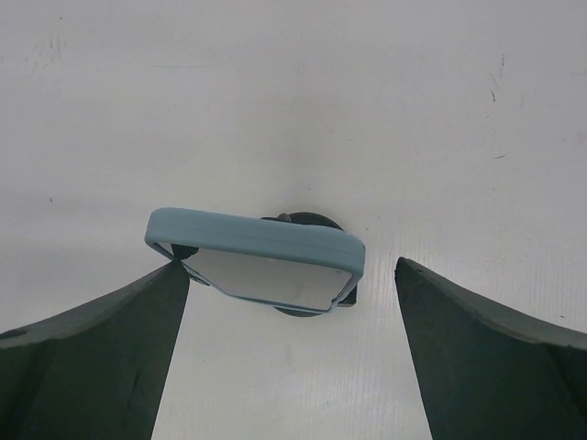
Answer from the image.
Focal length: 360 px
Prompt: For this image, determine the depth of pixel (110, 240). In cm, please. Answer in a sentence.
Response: In this image, the depth of pixel (110, 240) is roughly 42.0cm.

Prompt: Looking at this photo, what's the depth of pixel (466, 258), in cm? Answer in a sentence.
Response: Pixel (466, 258) lies at roughly 37.3cm from the camera.

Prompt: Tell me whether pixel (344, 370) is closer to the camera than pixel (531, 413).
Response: no

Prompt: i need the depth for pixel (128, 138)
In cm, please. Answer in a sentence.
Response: The estimated depth of pixel (128, 138) from the camera is 43.1cm.

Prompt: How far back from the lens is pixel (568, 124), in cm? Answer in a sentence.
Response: From the lens, pixel (568, 124) is about 37.5cm away.

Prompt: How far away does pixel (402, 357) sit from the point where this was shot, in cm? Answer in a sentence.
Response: The camera sees pixel (402, 357) at a depth of 37.0cm.

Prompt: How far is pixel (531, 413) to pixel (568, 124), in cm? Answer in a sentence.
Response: Going straight from pixel (531, 413) to pixel (568, 124) covers 41.9cm.

